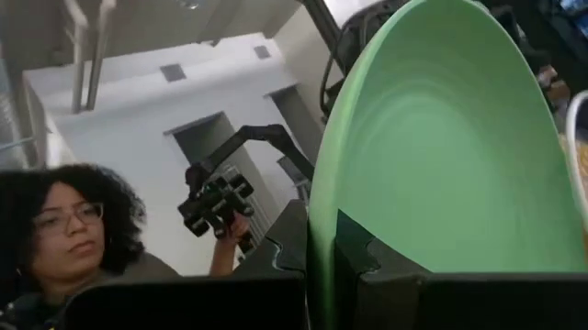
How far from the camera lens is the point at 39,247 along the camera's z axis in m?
0.578

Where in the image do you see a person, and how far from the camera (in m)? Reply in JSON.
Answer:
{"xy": [69, 233], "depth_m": 0.603}

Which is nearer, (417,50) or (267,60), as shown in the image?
(417,50)

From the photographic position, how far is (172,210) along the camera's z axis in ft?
10.579

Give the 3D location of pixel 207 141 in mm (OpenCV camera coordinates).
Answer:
(-1099, -257, 3840)

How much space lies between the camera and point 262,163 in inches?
150.88

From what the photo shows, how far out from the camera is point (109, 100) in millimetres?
3132

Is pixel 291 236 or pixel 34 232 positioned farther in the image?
pixel 34 232

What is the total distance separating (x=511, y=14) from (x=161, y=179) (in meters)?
3.383

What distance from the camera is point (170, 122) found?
3484 mm

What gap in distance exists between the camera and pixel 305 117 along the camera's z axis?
16.140 feet

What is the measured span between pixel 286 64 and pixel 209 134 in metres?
1.908

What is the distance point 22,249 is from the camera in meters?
0.569

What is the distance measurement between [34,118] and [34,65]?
608 mm

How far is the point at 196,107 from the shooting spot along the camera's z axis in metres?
3.739

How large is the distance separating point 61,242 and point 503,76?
2.475 feet

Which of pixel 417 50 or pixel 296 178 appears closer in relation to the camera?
pixel 417 50

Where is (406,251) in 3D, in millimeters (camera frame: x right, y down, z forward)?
(57, 45, 149)
